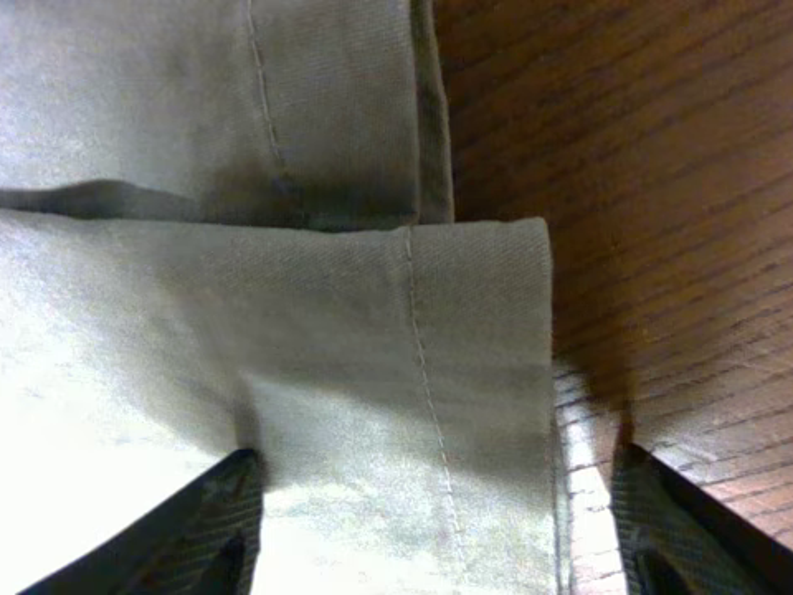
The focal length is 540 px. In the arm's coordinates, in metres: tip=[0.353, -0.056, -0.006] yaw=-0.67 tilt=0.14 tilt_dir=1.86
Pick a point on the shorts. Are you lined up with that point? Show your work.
Shorts: at (240, 298)
Going straight down, the gripper lands at: (434, 476)
Error right in the image: about -0.030 m
Error up in the image: about 0.036 m
Image right, in the arm's axes = (cos(yaw), sin(yaw)) = (cos(-0.67), sin(-0.67)) = (0.784, -0.621)
Image up, in the arm's axes = (-sin(yaw), cos(yaw)) = (0.621, 0.784)
Move = error right * image right + error up * image up = -0.030 * (0.784, -0.621) + 0.036 * (0.621, 0.784) = (-0.001, 0.047) m
Target = tip + move = (0.353, -0.056) + (-0.001, 0.047) = (0.352, -0.009) m
Distance to move = sqrt((-0.001)^2 + 0.047^2) = 0.047 m
Lined up (within 0.02 m)? 0.047 >= 0.02, so no
